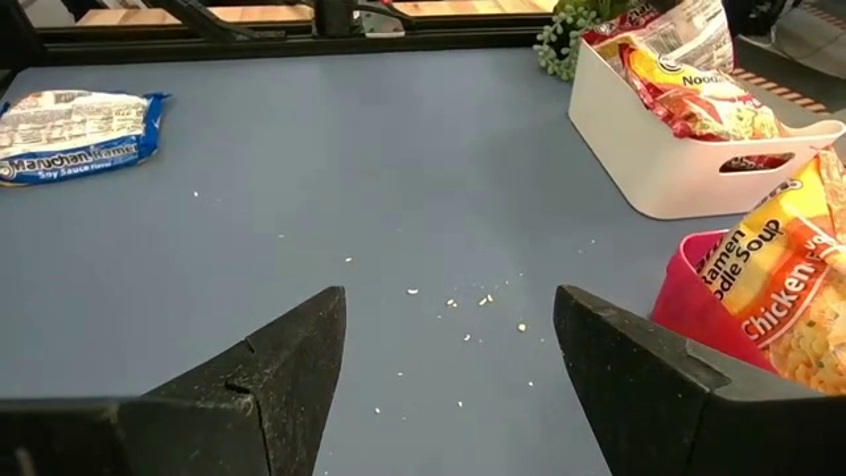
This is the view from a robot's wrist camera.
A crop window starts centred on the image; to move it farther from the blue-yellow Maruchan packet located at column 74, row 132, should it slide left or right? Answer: right
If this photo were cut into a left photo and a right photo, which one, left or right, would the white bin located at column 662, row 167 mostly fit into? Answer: right
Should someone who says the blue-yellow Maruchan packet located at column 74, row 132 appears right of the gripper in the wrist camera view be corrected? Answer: yes
